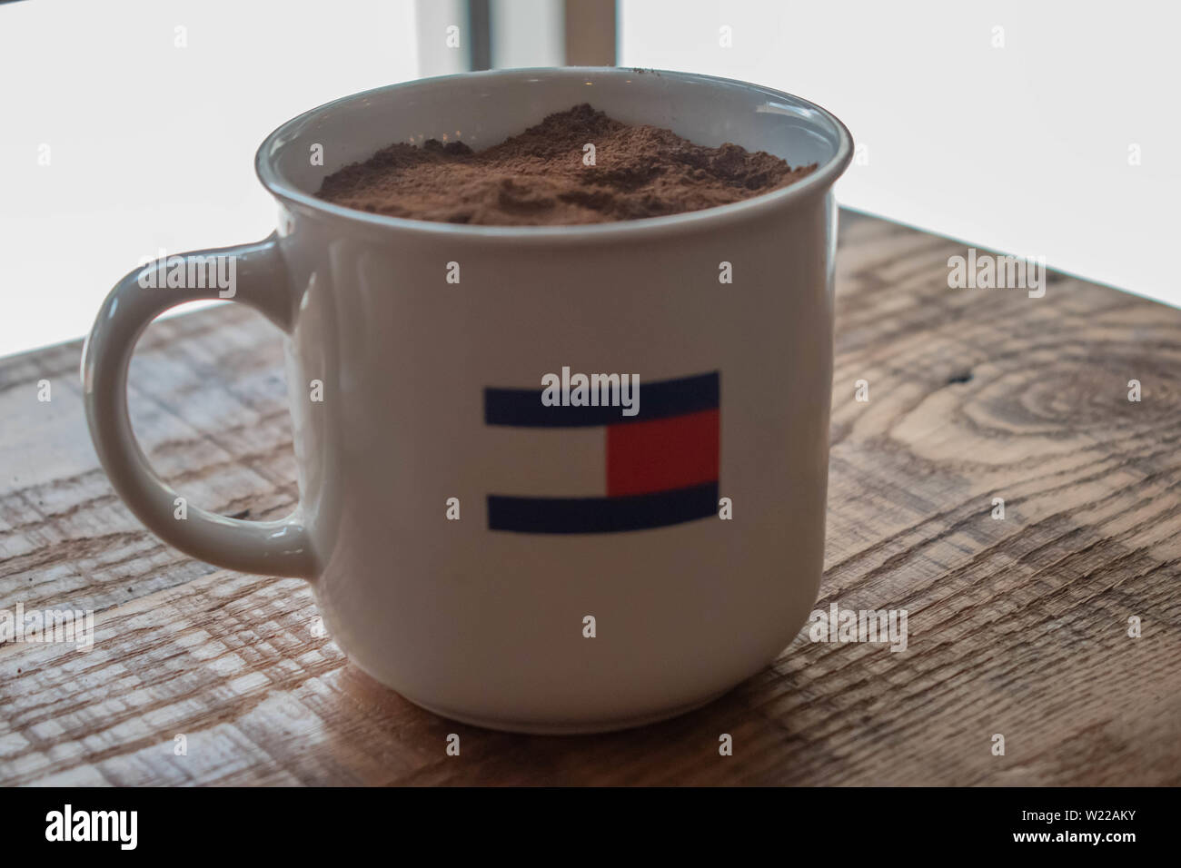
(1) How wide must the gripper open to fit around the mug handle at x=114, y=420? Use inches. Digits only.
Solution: 1.4
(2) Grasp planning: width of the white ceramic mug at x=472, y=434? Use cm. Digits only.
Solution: 11.8
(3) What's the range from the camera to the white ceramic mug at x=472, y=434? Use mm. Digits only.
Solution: 305
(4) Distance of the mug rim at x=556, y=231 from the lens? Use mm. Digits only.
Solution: 294
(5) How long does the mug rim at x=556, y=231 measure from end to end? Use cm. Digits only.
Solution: 9.0
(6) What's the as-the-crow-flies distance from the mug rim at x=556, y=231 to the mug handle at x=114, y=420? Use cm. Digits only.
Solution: 8.3
